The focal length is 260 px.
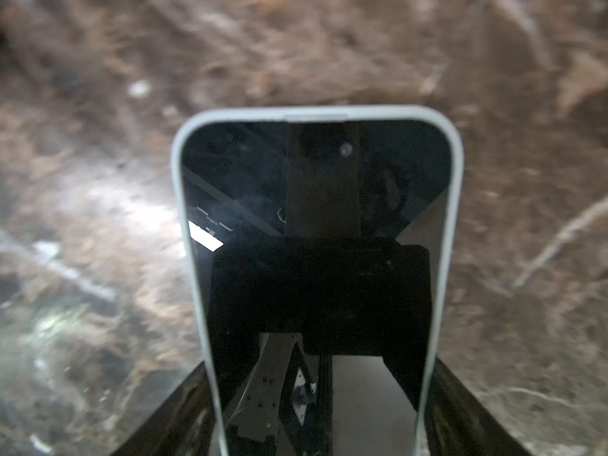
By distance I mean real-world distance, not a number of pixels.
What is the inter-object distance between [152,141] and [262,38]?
0.136 feet

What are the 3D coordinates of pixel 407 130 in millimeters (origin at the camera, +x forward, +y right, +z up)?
(72, 30, 26)

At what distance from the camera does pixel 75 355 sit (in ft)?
0.326

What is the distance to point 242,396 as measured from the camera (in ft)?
0.296

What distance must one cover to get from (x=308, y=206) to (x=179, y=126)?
43mm

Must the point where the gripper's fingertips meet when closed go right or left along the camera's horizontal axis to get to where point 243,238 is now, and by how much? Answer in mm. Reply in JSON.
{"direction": "left", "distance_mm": 24}

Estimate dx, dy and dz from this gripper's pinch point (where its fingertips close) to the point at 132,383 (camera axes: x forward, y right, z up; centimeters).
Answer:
(0.8, -7.1, -0.6)

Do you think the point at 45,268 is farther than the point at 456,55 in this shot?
Yes

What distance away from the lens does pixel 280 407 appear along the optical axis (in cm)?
9.1

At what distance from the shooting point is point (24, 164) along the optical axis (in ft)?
0.263

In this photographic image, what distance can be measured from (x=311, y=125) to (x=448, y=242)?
0.056 meters

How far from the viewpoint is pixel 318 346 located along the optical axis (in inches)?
3.29

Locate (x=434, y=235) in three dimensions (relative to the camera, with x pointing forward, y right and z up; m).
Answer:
(0.079, 0.042, -0.002)

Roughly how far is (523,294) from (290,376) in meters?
0.086

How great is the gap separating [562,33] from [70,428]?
0.211 m

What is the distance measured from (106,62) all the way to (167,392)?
0.106 meters

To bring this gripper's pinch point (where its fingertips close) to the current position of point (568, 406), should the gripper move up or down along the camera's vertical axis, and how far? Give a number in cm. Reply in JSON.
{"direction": "down", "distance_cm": 2.0}

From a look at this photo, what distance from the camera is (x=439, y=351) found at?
0.306 ft

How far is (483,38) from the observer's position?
0.213ft

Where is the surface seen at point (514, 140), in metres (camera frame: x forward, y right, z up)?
(0.072, 0.063, 0.024)

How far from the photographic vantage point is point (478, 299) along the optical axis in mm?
87

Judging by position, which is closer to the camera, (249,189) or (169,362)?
(249,189)

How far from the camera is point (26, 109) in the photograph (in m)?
0.076

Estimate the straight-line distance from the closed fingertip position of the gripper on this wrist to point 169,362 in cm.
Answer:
5.5
